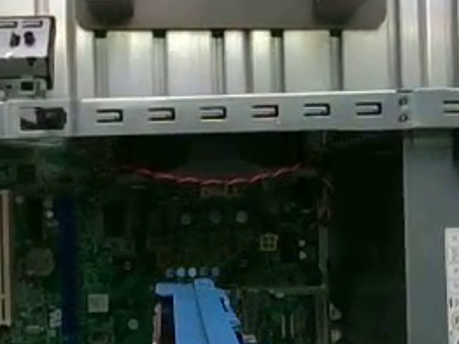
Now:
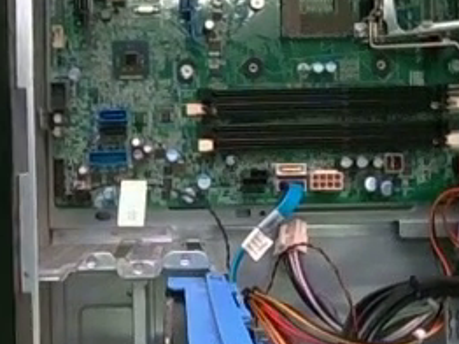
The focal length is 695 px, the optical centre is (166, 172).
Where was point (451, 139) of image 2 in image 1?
out of view
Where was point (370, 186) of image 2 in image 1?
out of view
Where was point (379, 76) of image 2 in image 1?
out of view
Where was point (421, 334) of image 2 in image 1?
out of view
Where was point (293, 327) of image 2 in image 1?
out of view
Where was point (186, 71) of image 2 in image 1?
out of view
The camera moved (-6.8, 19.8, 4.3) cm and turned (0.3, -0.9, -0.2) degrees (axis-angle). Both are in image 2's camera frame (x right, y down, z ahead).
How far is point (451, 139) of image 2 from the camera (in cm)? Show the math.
In image 1: out of view, so can't triangulate
Depth ≈ 38.4 cm
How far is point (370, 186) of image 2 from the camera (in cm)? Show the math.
In image 1: out of view, so can't triangulate
Depth ≈ 39.5 cm
